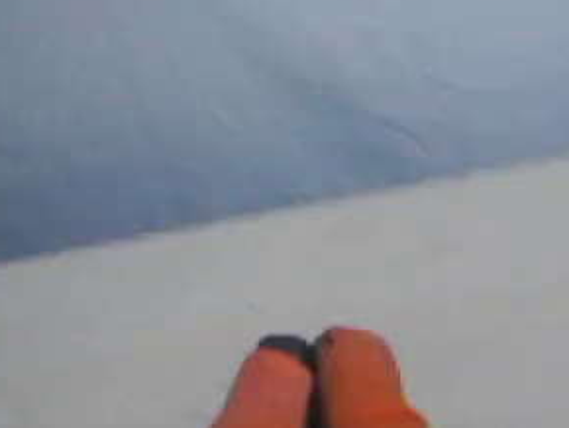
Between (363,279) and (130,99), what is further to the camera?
(130,99)

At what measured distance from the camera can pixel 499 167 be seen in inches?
30.92

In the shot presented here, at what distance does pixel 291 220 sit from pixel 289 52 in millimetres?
132

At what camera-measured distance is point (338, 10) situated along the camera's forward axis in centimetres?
72.8

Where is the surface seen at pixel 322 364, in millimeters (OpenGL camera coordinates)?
(4, -16, -106)

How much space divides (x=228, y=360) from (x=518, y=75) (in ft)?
1.091

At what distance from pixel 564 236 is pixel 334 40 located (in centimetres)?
23.8

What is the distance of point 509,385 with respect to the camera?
19.61 inches

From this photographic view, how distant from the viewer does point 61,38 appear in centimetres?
75.2

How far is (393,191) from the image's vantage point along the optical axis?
0.745 metres

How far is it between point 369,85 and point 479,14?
0.101m

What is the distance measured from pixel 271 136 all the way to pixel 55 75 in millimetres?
177

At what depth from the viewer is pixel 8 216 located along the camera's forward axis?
33.09 inches

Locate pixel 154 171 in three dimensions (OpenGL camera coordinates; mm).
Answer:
(-108, 35, -808)

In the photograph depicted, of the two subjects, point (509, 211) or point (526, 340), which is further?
point (509, 211)

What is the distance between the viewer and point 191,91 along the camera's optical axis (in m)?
0.769

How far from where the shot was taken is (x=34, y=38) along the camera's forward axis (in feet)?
2.470

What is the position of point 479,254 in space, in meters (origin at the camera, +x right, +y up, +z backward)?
(0.126, -0.026, -0.625)

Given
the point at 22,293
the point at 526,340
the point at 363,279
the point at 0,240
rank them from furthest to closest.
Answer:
the point at 0,240
the point at 22,293
the point at 363,279
the point at 526,340

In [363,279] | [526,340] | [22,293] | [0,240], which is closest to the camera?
[526,340]

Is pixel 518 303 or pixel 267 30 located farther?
pixel 267 30

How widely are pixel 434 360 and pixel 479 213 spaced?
17.4cm

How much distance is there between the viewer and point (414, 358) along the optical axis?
1.772 ft
